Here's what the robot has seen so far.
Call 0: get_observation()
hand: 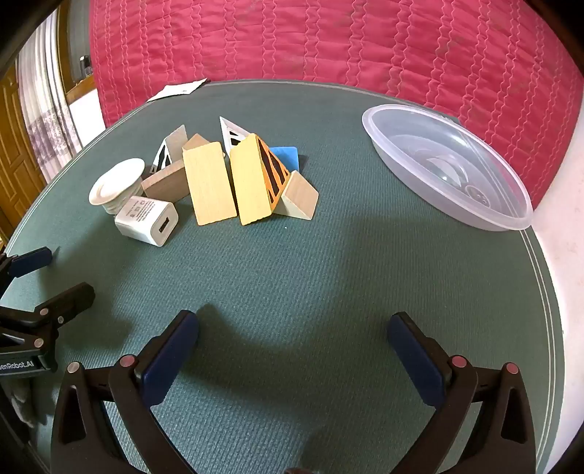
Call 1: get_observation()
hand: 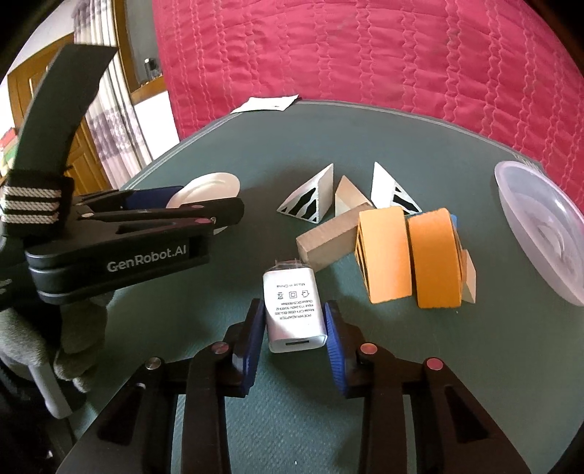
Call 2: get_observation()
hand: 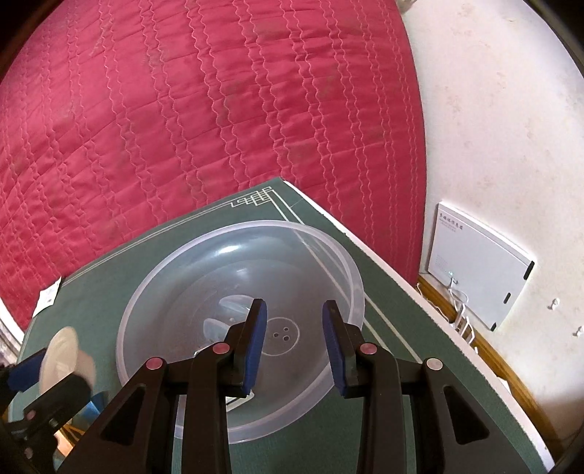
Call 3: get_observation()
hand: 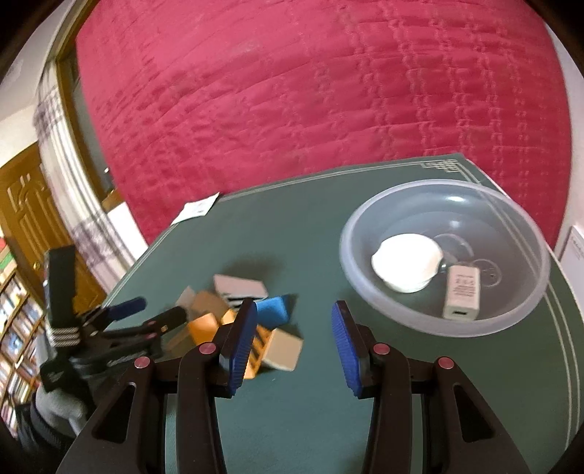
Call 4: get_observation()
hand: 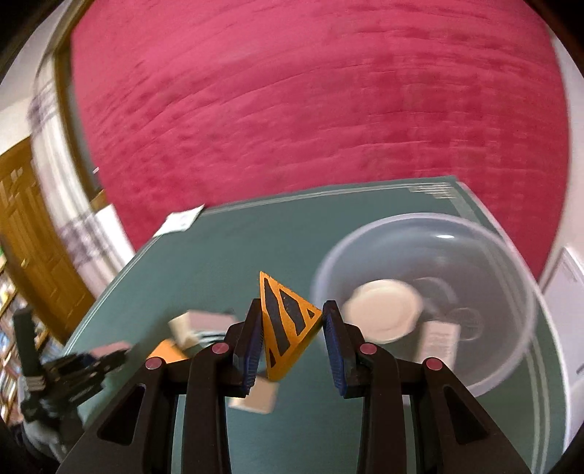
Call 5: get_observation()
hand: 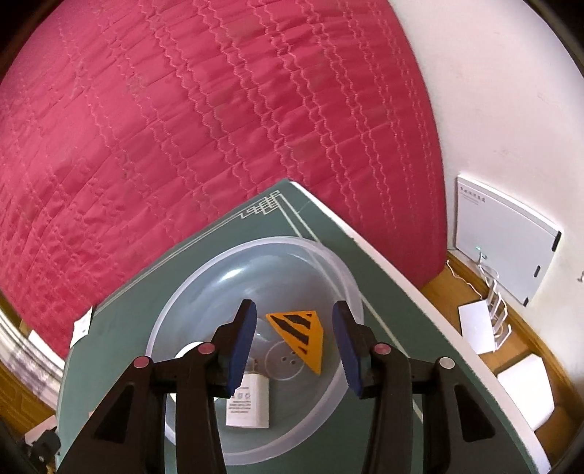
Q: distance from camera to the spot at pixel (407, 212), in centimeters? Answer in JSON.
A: {"value_cm": 60.8}
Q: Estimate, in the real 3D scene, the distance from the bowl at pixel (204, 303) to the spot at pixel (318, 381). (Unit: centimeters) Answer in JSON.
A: {"value_cm": 16.6}
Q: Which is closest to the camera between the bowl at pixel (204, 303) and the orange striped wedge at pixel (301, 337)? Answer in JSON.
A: {"value": "orange striped wedge"}
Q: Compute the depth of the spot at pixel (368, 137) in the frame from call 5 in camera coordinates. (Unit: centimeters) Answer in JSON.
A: {"value_cm": 46.8}
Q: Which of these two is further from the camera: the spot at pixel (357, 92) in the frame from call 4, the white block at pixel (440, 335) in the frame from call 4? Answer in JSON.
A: {"value": "spot at pixel (357, 92) in the frame from call 4"}
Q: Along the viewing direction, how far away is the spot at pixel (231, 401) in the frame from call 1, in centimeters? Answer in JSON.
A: {"value_cm": 10.0}
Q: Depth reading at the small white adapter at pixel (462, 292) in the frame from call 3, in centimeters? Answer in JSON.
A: {"value_cm": 13.6}
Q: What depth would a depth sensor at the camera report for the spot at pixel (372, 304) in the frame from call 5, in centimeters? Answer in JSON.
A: {"value_cm": 17.6}
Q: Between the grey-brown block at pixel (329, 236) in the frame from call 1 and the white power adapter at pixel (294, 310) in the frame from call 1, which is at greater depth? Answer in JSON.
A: {"value": "grey-brown block"}
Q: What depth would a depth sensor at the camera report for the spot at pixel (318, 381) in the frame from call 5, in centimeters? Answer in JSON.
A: {"value_cm": 14.1}
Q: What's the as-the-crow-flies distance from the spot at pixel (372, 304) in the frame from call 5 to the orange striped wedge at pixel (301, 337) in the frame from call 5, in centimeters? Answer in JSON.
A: {"value_cm": 7.0}
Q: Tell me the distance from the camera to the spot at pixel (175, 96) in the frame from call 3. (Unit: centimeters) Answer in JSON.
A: {"value_cm": 47.1}
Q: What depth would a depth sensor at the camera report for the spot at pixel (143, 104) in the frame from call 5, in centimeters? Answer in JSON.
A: {"value_cm": 30.2}
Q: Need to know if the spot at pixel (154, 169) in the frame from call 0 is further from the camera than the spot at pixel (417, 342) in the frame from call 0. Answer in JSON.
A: {"value": true}
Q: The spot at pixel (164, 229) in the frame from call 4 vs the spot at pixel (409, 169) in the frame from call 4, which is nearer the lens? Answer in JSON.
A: {"value": "spot at pixel (409, 169) in the frame from call 4"}
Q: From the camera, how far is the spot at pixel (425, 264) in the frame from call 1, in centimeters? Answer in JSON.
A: {"value_cm": 12.1}
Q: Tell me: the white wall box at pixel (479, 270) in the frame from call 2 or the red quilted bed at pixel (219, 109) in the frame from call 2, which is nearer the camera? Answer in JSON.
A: {"value": "red quilted bed"}
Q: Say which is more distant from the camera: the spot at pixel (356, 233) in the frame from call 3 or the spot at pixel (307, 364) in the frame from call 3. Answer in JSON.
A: {"value": "spot at pixel (356, 233) in the frame from call 3"}
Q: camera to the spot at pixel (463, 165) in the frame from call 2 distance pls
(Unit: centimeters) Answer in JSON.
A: {"value_cm": 49.0}
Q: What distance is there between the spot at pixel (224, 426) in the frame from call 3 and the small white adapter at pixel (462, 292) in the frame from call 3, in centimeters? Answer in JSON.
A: {"value_cm": 21.7}
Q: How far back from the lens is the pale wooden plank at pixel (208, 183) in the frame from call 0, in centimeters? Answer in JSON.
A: {"value_cm": 14.7}
